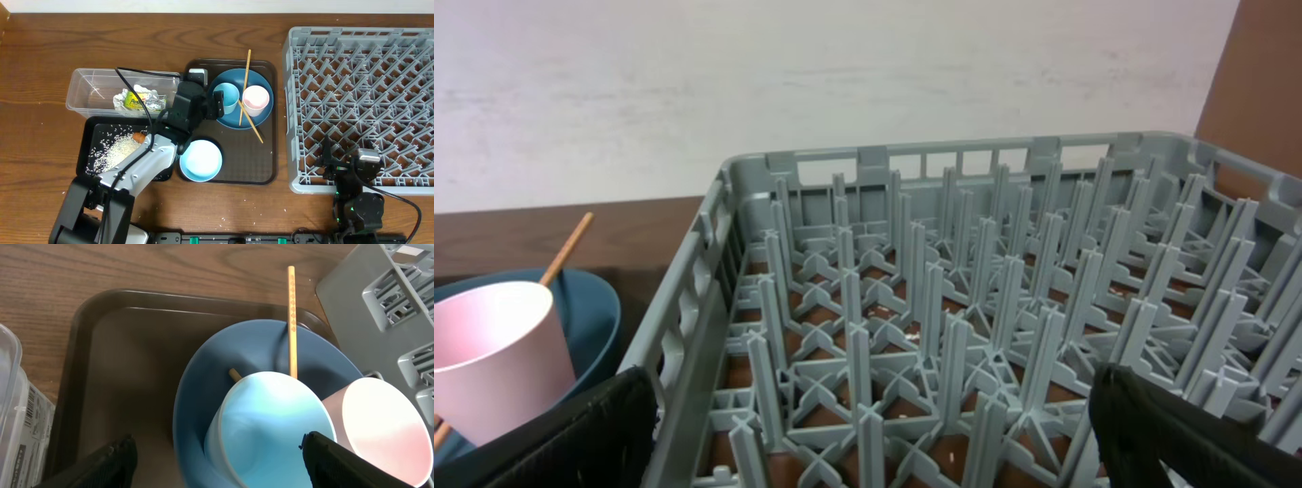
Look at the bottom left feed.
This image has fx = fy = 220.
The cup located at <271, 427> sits 4.2 inches from the gripper's fingertips.
